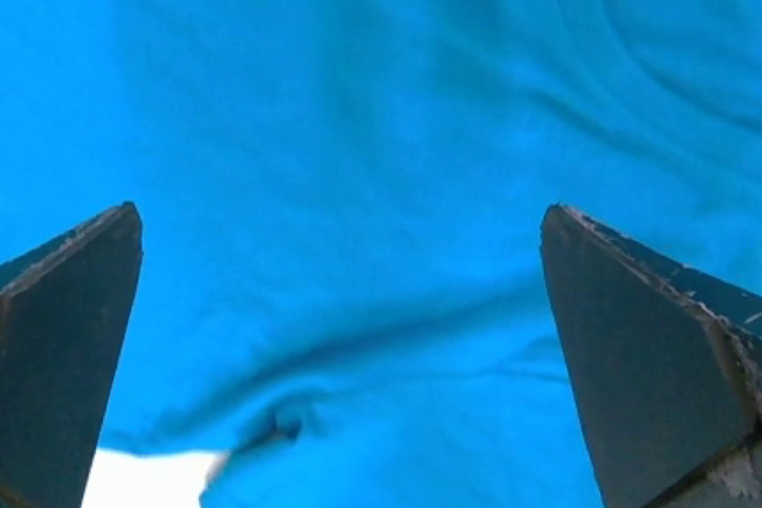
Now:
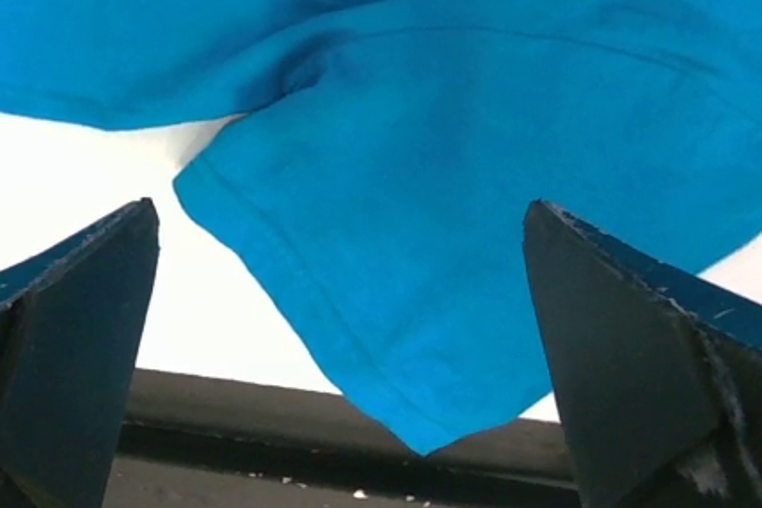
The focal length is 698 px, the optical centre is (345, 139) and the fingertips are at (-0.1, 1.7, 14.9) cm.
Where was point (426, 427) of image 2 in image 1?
out of view
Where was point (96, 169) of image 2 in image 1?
[134, 488]
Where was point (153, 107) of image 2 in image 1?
[173, 440]
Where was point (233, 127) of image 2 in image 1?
[238, 457]
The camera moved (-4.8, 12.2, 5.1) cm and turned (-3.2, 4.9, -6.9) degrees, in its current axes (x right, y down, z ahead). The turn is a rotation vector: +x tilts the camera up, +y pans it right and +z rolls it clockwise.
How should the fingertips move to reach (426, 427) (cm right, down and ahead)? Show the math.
In image 1: out of view, so can't triangulate
Depth by eye: about 27.9 cm
Right of the camera = (x - centre x) * depth / focal length = (426 - 345) * 27.9 / 698 = 3.2 cm
Down from the camera = (y - centre y) * depth / focal length = (427 - 139) * 27.9 / 698 = 11.5 cm
Offset = (right, down, depth) - fingertips = (3.2, 11.5, 27.9) - (-0.1, 1.7, 14.9) = (3.3, 9.8, 13.0) cm
Between the fingers? no
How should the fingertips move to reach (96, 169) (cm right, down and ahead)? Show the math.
In image 1: (134, 488)
Lens distortion: small
Without the rotation = (134, 488) rotated by (3.2, -4.9, 6.9) degrees = (34, 420)
Disparity in y = 420 - 169 = 251 px
Pixels from centre = 420 - 139 = 281 px
Depth = (focal length * move down - pixels from centre * move ahead) / disparity = (698 * 12.2 - 281 * 5.1) / 251 = (8515.6 - 1433.1) / 251 = 7082.5 / 251 = 28.2 cm
Right of the camera = (x - centre x) * depth / focal length = (96 - 345) * 28.2 / 698 = -10.1 cm
Down from the camera = (y - centre y) * depth / focal length = (169 - 139) * 28.2 / 698 = 1.2 cm
Offset = (right, down, depth) - fingertips = (-10.1, 1.2, 28.2) - (-0.1, 1.7, 14.9) = (-10.0, -0.5, 13.3) cm
Between the fingers? no
